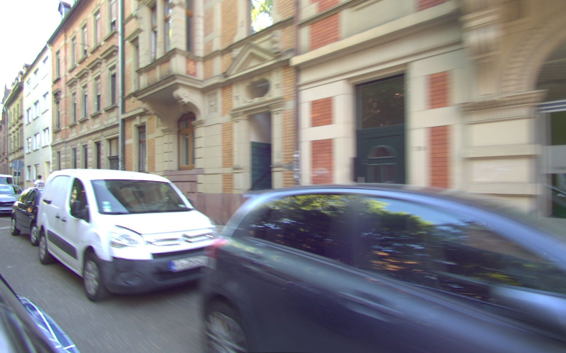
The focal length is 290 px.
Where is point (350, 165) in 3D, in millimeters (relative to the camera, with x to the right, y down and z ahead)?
(1519, -206, 6261)

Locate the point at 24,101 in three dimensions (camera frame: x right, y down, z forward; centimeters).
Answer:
(-2675, -760, 3089)

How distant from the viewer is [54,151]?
870 inches

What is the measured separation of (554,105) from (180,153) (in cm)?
1030

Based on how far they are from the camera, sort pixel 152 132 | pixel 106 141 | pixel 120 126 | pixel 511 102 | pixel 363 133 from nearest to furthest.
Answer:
pixel 511 102, pixel 363 133, pixel 152 132, pixel 120 126, pixel 106 141

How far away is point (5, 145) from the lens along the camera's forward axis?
40.2m

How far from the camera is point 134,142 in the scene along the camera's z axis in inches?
526

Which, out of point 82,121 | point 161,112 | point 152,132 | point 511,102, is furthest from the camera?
point 82,121

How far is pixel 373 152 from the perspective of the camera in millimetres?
6157

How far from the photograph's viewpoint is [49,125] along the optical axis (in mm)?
23200

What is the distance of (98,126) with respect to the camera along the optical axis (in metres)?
16.2

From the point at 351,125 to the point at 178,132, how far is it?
729 cm

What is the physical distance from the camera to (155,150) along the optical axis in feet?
38.7

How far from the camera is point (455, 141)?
4.91 m

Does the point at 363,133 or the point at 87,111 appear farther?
the point at 87,111

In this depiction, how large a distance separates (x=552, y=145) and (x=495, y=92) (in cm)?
109

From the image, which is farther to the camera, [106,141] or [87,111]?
[87,111]

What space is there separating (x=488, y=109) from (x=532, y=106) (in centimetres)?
52

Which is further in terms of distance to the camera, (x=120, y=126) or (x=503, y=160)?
(x=120, y=126)

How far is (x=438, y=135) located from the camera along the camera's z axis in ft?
16.6

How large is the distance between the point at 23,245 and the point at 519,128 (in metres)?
10.9

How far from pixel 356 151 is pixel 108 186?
4737mm

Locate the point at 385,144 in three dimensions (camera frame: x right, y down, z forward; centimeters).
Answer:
(215, -60, 592)
